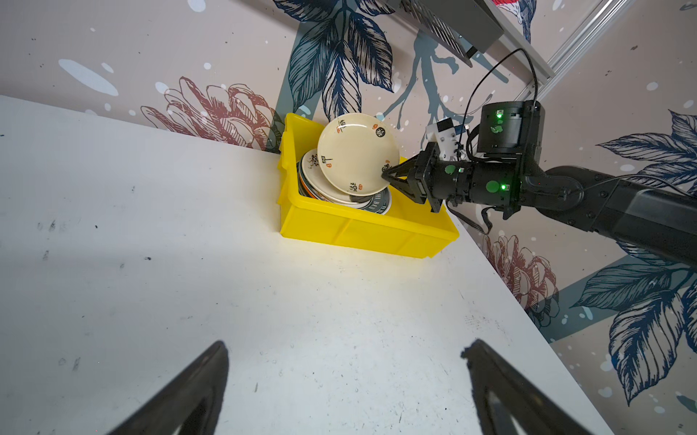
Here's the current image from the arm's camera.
> In the photo, does the cream plate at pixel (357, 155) appear to the left of the hand?
No
> Relative to the gripper, how far over to the left or right is the yellow plastic bin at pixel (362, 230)?
Right 2.8 centimeters
> In the direction the gripper is pointing, how far off is the yellow plastic bin?
Roughly 31.3 centimeters
> How far forward must the end effector still travel before its fingertips draw level with the cream plate?
Roughly 40.1 centimeters
